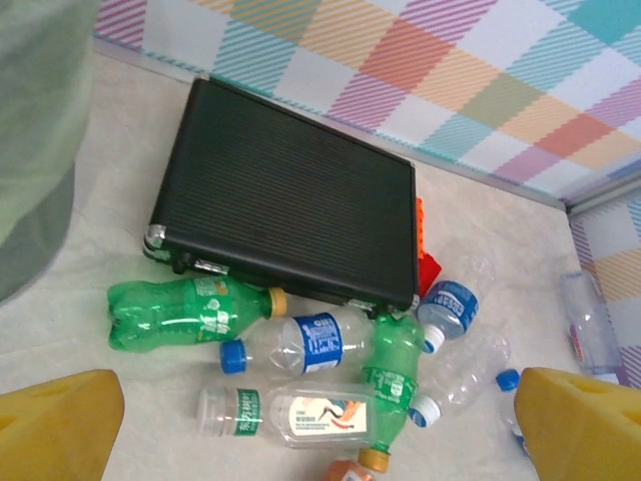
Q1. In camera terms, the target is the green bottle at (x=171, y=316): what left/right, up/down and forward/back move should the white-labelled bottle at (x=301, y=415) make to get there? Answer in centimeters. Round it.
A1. left: 11 centimetres, then up: 9 centimetres, then back: 2 centimetres

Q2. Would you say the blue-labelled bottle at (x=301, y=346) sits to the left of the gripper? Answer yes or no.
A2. yes

